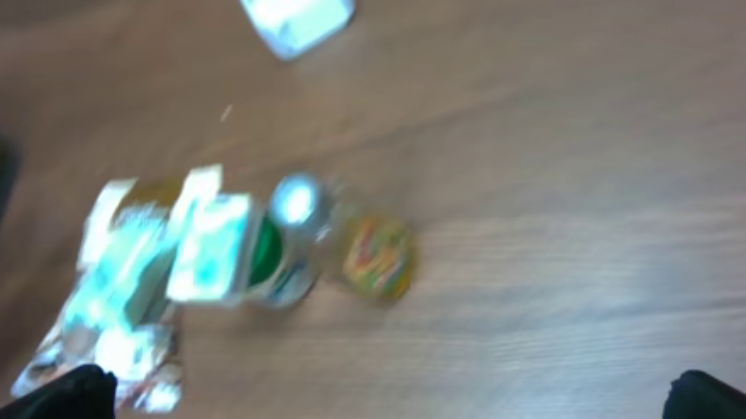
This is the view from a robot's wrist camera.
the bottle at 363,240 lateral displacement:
left by 1.2 inches
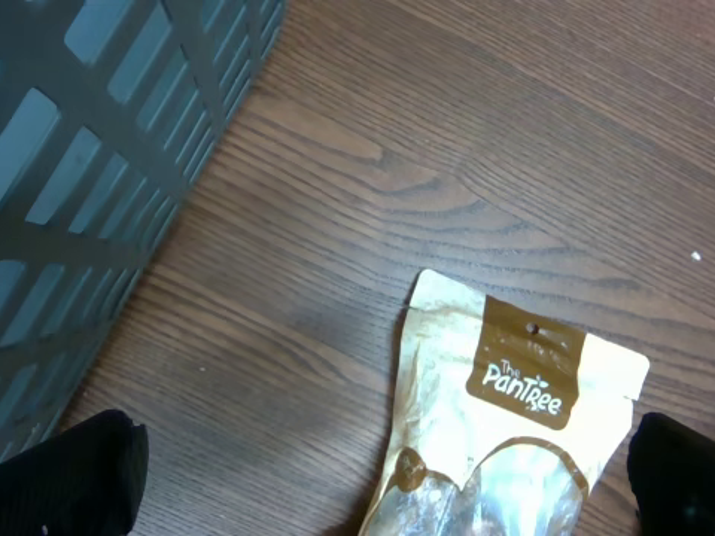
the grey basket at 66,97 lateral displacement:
left by 2.8 inches
